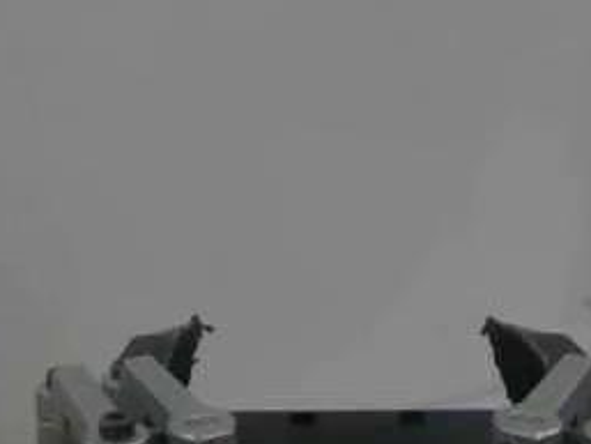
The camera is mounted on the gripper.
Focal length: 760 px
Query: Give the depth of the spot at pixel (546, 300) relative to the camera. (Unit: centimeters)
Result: 68.6 cm
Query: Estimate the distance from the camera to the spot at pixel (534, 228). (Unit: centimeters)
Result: 67.1 cm
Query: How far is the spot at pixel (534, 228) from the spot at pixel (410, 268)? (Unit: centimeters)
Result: 11.5 cm
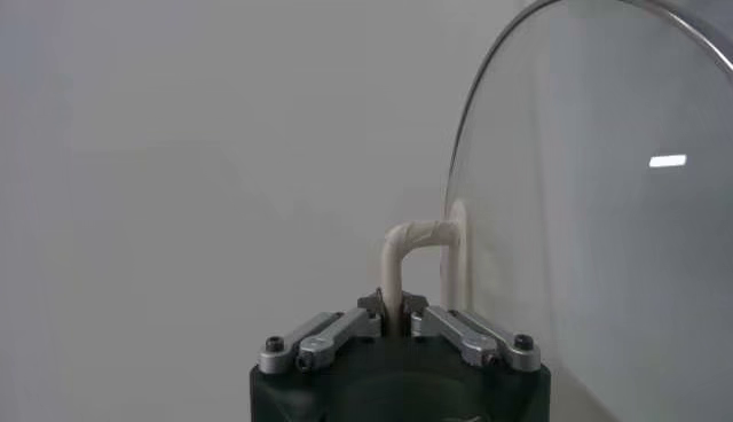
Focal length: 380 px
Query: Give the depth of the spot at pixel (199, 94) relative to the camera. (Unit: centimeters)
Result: 55.7 cm
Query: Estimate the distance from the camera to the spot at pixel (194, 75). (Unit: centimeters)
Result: 55.7 cm
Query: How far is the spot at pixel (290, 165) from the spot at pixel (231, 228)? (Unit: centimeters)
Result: 12.8 cm
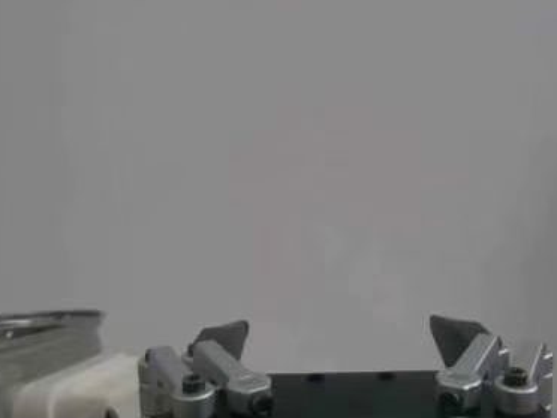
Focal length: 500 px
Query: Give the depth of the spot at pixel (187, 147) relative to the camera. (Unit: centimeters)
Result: 61.4 cm
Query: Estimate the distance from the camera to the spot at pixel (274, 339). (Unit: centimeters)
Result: 59.1 cm
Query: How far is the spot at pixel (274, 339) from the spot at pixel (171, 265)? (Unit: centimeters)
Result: 15.3 cm
